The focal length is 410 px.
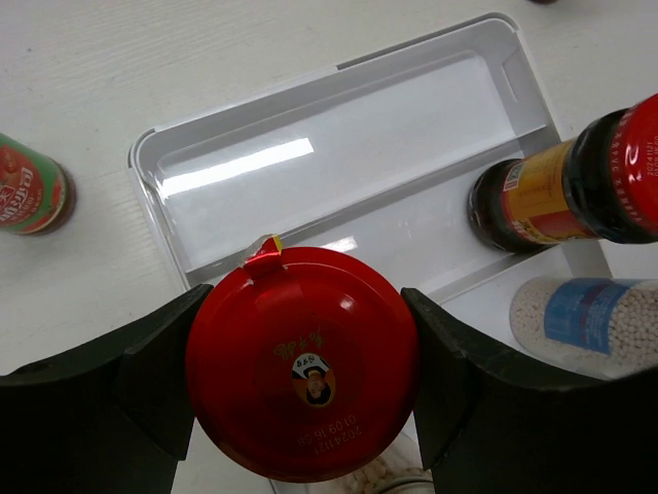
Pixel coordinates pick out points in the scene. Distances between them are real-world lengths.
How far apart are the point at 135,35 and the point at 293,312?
0.874 ft

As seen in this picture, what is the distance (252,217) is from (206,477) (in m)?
0.176

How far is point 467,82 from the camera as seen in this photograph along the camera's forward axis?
0.305m

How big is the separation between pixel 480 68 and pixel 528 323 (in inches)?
7.64

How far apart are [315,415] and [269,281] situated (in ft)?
0.126

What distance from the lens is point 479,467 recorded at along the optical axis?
2.86 inches

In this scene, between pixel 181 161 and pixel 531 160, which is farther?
pixel 181 161

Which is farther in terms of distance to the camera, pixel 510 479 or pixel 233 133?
pixel 233 133

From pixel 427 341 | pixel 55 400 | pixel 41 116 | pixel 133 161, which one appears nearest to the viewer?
pixel 55 400

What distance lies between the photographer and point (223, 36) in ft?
0.941

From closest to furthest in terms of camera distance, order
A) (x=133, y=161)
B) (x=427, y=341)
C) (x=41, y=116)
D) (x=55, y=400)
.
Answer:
(x=55, y=400) → (x=427, y=341) → (x=133, y=161) → (x=41, y=116)

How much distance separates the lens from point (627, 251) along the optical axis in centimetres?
32.2

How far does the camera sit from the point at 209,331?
110 mm

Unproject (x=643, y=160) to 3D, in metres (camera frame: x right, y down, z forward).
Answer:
(0.133, -0.037, 0.165)

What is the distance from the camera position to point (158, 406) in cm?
10.1

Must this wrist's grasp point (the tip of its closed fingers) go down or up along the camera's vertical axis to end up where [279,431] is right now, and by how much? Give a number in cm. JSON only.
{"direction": "down", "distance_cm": 3.2}

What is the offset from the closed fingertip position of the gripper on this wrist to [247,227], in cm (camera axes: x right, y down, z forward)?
(-4.4, -3.2, 12.3)

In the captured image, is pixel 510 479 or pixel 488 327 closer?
pixel 510 479

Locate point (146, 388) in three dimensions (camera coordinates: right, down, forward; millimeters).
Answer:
(-41, 32, 95)

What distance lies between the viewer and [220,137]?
268 mm

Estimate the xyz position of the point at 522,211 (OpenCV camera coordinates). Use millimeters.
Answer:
(122, -24, 243)

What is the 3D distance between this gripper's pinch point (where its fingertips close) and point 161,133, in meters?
0.146

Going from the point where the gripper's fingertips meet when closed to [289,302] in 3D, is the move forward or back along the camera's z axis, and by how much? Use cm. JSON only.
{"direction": "back", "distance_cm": 3.9}

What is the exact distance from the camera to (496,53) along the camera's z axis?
294mm

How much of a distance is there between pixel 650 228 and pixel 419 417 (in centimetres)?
13.9

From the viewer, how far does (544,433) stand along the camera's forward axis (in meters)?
0.052
